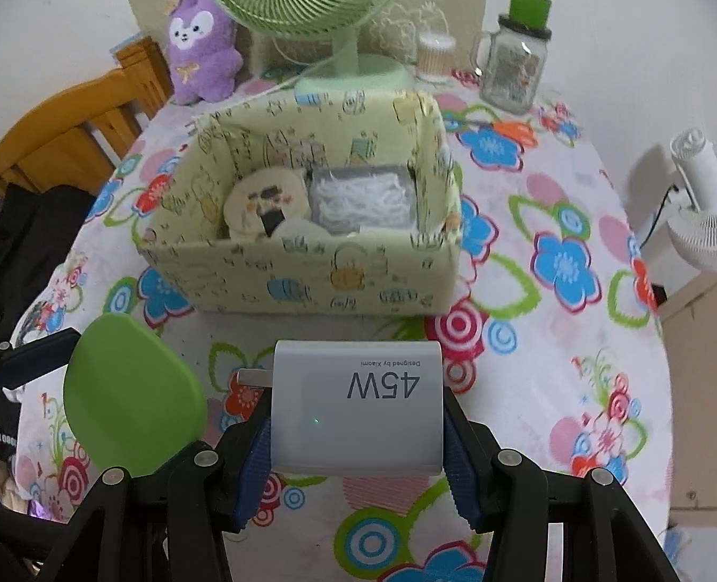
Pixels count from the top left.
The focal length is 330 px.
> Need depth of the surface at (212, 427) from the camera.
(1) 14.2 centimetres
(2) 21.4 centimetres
2
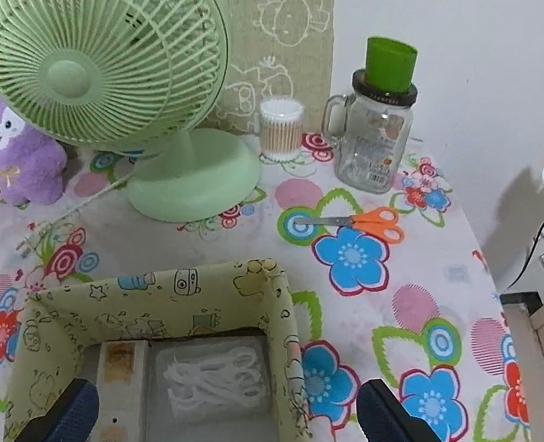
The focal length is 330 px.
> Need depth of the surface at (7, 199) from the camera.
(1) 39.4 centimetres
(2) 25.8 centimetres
1
